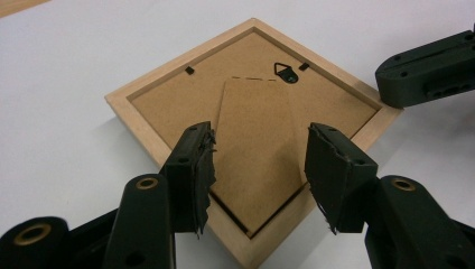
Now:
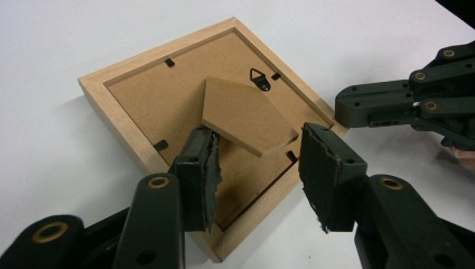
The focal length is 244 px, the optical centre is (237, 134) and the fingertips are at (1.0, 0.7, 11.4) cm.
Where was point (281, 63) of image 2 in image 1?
[308, 52]
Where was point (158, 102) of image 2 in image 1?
[179, 109]
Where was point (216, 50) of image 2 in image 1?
[237, 52]
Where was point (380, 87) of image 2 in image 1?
[433, 48]
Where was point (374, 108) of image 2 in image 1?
[430, 74]
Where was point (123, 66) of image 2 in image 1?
[145, 79]
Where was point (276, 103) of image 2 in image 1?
[305, 94]
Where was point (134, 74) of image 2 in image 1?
[156, 85]
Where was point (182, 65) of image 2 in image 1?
[202, 71]
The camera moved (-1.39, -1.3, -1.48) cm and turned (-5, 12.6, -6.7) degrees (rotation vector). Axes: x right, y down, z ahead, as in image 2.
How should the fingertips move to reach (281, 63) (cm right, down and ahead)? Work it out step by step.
In image 1: (308, 52)
Lens distortion: small
Corrected for the turn = (308, 52) rotated by (5, -12.6, 6.7) degrees = (264, 37)
Shift in y = 37 − 63 = -26 px
Pixels from centre = 37 − 134 = -97 px
Depth = (focal length × move down − pixels from centre × move ahead) ÷ shift = (244 × (-1.3) − (-97) × (-1.48)) ÷ (-26) = (-317.2 − 143.56) ÷ (-26) = -460.76 ÷ (-26) = 17.7 cm
Right of the camera = (x − centre x) × depth ÷ focal length = (281 − 237) × 17.7 ÷ 244 = 3.2 cm
Down from the camera = (y − centre y) × depth ÷ focal length = (63 − 134) × 17.7 ÷ 244 = -5.2 cm
From the fingertips = (right, down, depth) − fingertips = (3.2, -5.2, 17.7) − (1.0, 0.7, 11.4) = (2.2, -5.9, 6.3) cm
Between the fingers? no
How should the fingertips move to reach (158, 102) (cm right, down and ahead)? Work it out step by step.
In image 1: (179, 109)
Lens distortion: small
Corrected for the turn = (179, 109) rotated by (5, -12.6, 6.7) degrees = (122, 74)
Shift in x = 122 − 158 = -36 px
Pixels from centre = 122 − 237 = -115 px
Depth = (focal length × move right − pixels from centre × move ahead) ÷ shift = (244 × (-1.39) − (-115) × (-1.48)) ÷ (-36) = (-339.16 − 170.2) ÷ (-36) = -509.36 ÷ (-36) = 14.1 cm
Right of the camera = (x − centre x) × depth ÷ focal length = (158 − 237) × 14.1 ÷ 244 = -4.6 cm
Down from the camera = (y − centre y) × depth ÷ focal length = (102 − 134) × 14.1 ÷ 244 = -1.8 cm
From the fingertips = (right, down, depth) − fingertips = (-4.6, -1.8, 14.1) − (1.0, 0.7, 11.4) = (-5.6, -2.5, 2.7) cm
Between the fingers? no
